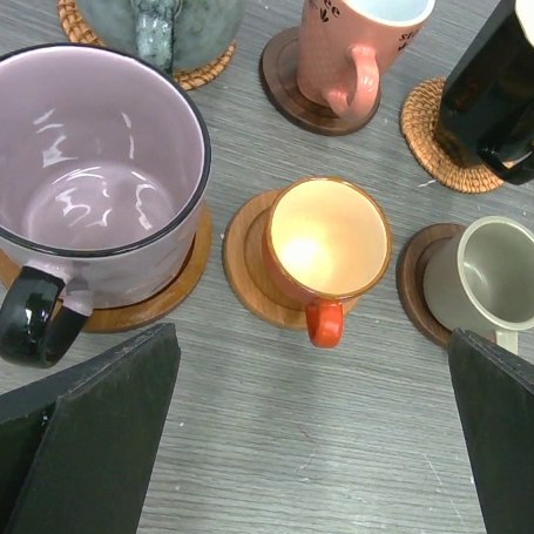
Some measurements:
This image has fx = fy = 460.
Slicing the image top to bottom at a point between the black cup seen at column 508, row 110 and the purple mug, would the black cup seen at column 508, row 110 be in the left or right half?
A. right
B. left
A
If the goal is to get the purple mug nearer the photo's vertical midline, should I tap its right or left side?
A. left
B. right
A
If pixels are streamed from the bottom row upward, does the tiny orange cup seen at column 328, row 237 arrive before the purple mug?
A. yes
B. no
A
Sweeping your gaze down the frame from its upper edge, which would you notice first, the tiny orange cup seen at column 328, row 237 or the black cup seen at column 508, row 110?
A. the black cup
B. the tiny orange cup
A
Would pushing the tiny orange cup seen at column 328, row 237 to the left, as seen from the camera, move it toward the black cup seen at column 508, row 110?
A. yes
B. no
B
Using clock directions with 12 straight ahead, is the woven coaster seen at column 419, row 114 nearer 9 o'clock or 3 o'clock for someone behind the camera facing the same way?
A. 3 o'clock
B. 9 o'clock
A
